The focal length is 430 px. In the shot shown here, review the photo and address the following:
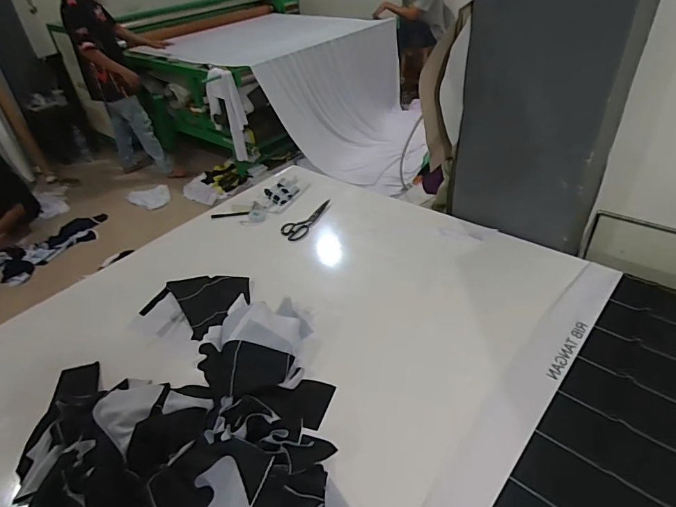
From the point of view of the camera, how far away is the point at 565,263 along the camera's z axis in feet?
3.47

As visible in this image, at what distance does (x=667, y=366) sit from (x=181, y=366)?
0.97m

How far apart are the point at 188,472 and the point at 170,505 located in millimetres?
49

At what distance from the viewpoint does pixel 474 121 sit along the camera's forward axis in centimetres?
112.0

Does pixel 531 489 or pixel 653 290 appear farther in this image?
pixel 653 290

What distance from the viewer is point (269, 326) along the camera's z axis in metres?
0.88

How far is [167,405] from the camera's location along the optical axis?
0.80 meters

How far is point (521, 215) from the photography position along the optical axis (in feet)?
3.68

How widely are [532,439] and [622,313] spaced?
397 mm

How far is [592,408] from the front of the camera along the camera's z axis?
77.8cm

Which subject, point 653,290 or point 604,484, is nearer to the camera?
point 604,484

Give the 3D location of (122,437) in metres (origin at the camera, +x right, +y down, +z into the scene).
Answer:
(-0.368, 0.312, 0.736)

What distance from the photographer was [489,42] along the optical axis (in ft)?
3.29

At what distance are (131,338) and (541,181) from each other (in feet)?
3.40

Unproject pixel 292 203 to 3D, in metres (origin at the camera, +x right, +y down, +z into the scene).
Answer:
(-0.147, -0.164, 1.404)

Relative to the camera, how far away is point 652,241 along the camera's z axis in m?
1.15

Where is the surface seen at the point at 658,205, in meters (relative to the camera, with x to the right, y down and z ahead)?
(0.810, -0.122, 1.095)

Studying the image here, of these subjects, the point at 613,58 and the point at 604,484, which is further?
the point at 613,58

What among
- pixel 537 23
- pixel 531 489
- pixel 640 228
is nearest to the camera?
pixel 531 489

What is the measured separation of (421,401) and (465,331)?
200mm

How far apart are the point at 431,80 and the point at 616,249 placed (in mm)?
705

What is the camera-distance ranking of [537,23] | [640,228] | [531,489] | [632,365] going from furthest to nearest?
1. [640,228]
2. [537,23]
3. [632,365]
4. [531,489]

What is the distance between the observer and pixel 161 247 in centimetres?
126.9
